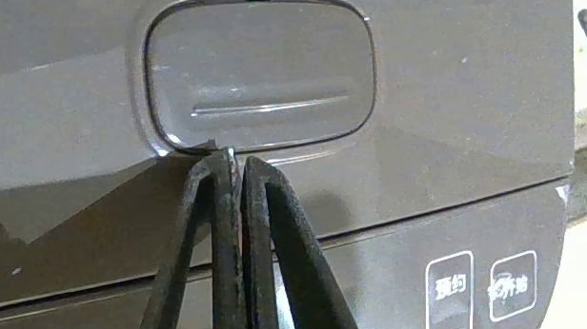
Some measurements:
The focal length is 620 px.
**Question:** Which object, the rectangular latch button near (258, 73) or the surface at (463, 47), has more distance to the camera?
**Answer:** surface at (463, 47)

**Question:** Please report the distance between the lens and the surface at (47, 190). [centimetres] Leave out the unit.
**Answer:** 11.5

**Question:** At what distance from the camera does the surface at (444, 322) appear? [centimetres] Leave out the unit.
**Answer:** 18.0

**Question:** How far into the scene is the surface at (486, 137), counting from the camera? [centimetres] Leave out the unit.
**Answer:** 18.6

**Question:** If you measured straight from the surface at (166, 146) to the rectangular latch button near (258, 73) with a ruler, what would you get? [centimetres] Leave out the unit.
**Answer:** 2.8

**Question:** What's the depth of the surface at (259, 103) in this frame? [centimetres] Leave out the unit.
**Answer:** 14.3

